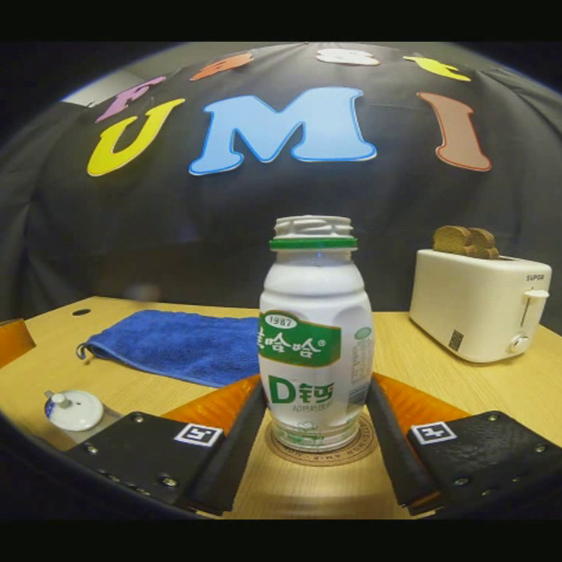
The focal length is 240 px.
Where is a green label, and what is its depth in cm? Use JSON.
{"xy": [297, 342], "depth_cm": 9.9}
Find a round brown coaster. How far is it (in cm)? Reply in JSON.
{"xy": [359, 447], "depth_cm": 14.1}
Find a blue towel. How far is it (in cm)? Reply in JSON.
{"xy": [196, 348], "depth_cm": 28.4}
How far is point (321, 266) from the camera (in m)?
0.099
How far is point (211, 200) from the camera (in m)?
0.391
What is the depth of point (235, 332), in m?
0.321
